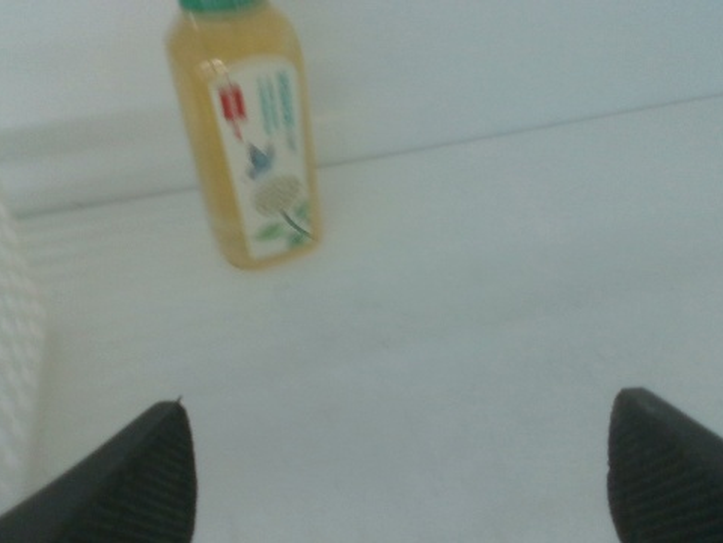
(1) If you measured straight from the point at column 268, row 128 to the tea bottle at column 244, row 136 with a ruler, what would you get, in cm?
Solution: 1.2 centimeters
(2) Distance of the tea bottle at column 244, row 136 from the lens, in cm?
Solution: 33.0 centimeters
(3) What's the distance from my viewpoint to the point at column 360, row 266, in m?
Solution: 0.402 meters
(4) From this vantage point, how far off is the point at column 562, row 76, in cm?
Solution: 48.0 centimeters
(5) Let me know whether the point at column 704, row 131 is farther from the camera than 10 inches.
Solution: yep
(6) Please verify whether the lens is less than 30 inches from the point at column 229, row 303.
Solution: yep
